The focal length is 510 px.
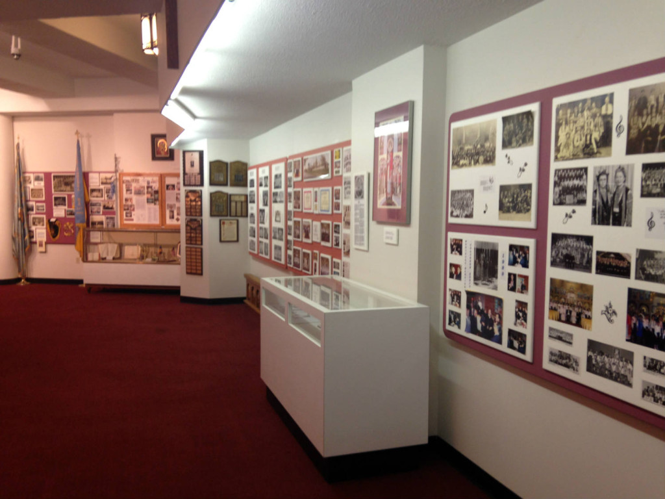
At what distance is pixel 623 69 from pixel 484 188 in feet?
3.20

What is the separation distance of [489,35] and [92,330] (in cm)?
624

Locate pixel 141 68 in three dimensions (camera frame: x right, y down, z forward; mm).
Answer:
(-2725, -2586, 7312)

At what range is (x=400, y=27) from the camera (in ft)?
9.76

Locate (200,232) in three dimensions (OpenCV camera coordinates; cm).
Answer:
(-226, -28, 877)

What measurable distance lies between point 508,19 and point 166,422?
12.1ft

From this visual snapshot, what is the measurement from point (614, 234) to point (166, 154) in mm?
9397

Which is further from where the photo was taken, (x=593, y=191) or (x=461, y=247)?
(x=461, y=247)

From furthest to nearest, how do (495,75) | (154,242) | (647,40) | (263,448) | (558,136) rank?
(154,242) > (263,448) > (495,75) > (558,136) > (647,40)

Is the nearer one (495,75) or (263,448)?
(495,75)

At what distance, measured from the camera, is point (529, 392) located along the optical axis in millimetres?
2736

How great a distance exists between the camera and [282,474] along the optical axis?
326 cm

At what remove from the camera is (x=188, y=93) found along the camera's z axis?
4.77 m

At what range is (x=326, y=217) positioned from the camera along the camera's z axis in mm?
5379

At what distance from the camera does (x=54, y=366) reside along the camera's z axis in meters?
5.40

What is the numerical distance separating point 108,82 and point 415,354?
9124 mm

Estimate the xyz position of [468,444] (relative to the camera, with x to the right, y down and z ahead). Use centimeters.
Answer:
(86, 124, 324)

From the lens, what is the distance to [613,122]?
2.18 meters

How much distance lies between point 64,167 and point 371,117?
905 cm

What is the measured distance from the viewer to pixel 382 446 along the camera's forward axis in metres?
3.16

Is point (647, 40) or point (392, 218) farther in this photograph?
point (392, 218)

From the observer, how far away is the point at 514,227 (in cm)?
272

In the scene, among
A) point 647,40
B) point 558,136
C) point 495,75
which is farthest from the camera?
point 495,75
